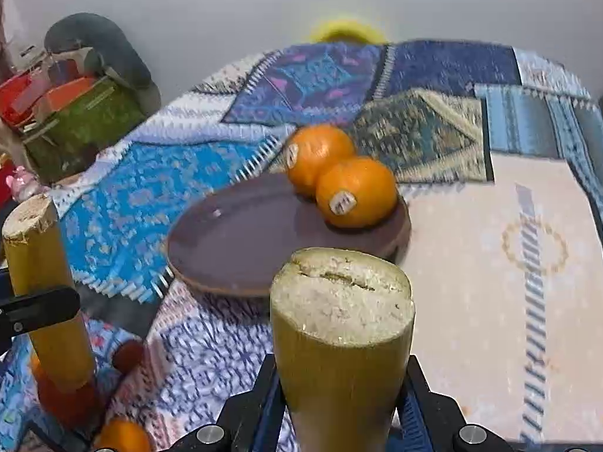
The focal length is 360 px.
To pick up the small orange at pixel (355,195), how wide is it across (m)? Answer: It's about 0.061 meters across.
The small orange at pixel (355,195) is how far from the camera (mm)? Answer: It's 254 millimeters away.
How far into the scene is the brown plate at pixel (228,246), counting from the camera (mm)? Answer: It's about 284 millimeters away.
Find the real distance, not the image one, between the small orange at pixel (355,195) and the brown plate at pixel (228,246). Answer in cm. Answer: Looks like 11.0 centimeters.
